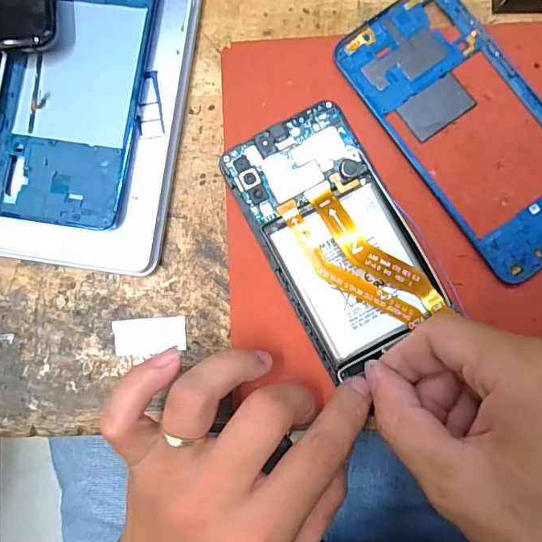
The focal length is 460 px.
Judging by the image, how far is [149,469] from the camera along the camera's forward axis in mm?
198

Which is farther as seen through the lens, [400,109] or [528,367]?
[400,109]

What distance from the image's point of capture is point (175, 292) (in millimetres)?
248

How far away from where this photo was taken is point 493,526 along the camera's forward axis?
167 millimetres

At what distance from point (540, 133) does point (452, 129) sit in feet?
0.15

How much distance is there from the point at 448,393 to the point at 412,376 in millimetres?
17

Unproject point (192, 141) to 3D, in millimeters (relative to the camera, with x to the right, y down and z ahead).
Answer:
(-44, -72, 254)

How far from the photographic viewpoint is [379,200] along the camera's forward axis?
9.47 inches

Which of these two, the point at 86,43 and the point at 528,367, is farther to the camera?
the point at 86,43

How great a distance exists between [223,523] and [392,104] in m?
0.22

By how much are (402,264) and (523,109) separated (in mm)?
108

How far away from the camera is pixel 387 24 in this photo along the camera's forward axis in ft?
0.82

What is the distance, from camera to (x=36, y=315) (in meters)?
0.25

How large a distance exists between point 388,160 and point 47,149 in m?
0.18

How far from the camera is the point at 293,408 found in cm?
19.6

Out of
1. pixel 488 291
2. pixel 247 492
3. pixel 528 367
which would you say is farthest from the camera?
pixel 488 291

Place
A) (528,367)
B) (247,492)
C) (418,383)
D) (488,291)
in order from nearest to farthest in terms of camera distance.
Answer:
(528,367), (247,492), (418,383), (488,291)

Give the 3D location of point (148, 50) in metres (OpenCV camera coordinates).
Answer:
(-0.069, -0.123, 0.252)

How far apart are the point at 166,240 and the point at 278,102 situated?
97 mm

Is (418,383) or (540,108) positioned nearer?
(418,383)

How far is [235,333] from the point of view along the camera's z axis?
244mm

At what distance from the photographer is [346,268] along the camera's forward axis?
23.5cm

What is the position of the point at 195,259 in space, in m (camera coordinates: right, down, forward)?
(-0.041, -0.006, 0.250)
